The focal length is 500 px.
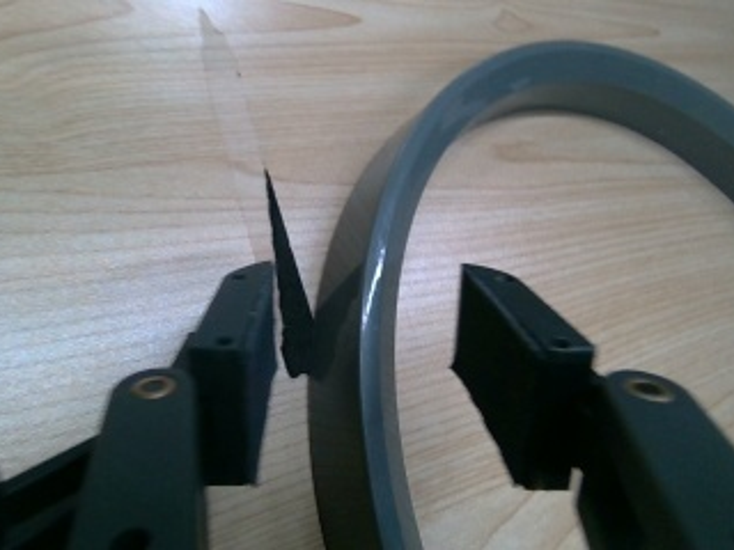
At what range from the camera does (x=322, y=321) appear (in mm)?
101

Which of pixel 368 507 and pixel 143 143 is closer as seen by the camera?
pixel 368 507

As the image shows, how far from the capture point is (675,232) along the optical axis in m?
0.201

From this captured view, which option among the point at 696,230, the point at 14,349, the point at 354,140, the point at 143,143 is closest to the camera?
the point at 14,349

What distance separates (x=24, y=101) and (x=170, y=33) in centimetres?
4.3

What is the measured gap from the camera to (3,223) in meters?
0.096

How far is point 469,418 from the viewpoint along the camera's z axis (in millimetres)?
131

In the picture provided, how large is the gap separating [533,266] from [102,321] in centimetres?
12.3

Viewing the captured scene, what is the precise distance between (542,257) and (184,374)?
0.417ft

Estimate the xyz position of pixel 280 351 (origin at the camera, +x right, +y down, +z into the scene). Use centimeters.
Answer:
(-1.8, 1.6, 10.1)

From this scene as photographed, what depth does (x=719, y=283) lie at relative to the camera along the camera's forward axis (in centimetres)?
20.2

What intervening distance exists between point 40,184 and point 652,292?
0.190 metres

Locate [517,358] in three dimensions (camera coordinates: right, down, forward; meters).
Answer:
(0.022, 0.013, 0.077)

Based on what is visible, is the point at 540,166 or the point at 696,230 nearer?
the point at 540,166

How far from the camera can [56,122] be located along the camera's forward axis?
0.108 metres

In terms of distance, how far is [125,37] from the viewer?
123mm

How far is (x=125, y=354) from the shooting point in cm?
9.9
